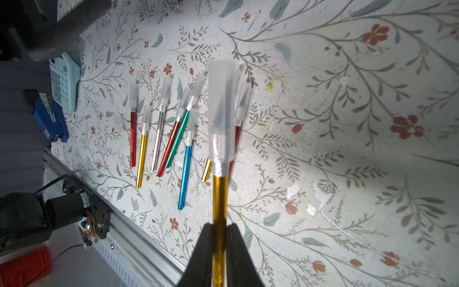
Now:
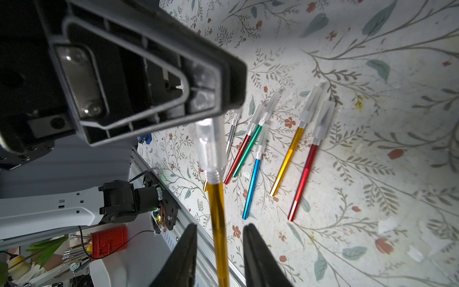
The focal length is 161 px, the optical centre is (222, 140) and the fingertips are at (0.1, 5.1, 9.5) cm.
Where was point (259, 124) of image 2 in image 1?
[187, 109]
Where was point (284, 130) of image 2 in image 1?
[211, 113]
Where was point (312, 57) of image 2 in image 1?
[231, 38]
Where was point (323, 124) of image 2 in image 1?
[242, 105]
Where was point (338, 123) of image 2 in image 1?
[255, 103]
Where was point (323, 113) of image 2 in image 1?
[242, 95]
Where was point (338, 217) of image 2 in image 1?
[259, 191]
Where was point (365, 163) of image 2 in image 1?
[276, 139]
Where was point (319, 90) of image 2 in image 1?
[237, 71]
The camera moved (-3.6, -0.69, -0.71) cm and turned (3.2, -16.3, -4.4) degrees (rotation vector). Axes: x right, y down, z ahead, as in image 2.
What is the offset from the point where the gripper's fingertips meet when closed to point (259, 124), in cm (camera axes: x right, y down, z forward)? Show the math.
In image 1: (187, 109)
Lens distortion: small
Corrected for the turn = (187, 109) rotated by (-3.2, 16.3, 4.4) degrees = (235, 118)
Shift in x = 235 - 259 = -24 px
Pixels from centre = 235 - 222 = 13 px
Depth = (focal length × move right - pixels from centre × move ahead) / shift = (161 × (-3.6) - 13 × (-0.71)) / (-24) = (-579.6 - (-9.23)) / (-24) = -570.37 / (-24) = 23.8 cm
Right of the camera ≈ 5.5 cm
Down from the camera ≈ -2.2 cm
From the fingertips = (right, down, depth) - fingertips = (5.5, -2.2, 23.8) - (0.1, 5.1, 9.5) = (5.4, -7.3, 14.3) cm
Between the fingers? no
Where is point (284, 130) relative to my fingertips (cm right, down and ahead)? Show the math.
In image 1: (211, 113)
Lens distortion: small
Corrected for the turn = (211, 113) rotated by (-3.2, 16.3, 4.4) degrees = (259, 123)
Shift in x = 259 - 284 = -25 px
Pixels from centre = 259 - 222 = 37 px
Depth = (focal length × move right - pixels from centre × move ahead) / shift = (161 × (-3.6) - 37 × (-0.71)) / (-25) = (-579.6 - (-26.27)) / (-25) = -553.33 / (-25) = 22.1 cm
Right of the camera = (x - centre x) × depth / focal length = (284 - 222) × 22.1 / 161 = 8.5 cm
Down from the camera = (y - centre y) × depth / focal length = (130 - 140) × 22.1 / 161 = -1.4 cm
From the fingertips = (right, down, depth) - fingertips = (8.5, -1.4, 22.1) - (0.1, 5.1, 9.5) = (8.4, -6.5, 12.6) cm
Between the fingers? no
